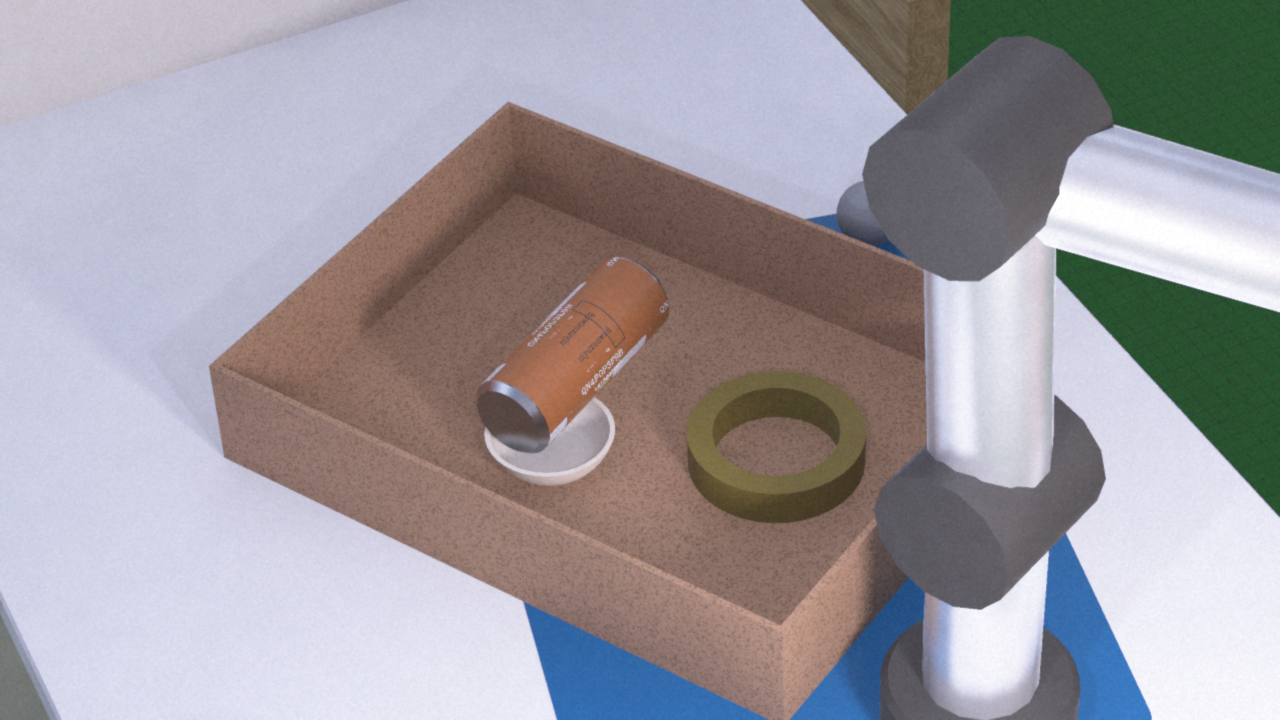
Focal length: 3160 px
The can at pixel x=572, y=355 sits 1.86 m from the camera.
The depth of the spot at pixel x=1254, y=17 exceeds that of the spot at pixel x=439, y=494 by 1.85 m.
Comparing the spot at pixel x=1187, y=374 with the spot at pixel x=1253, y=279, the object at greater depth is the spot at pixel x=1187, y=374.
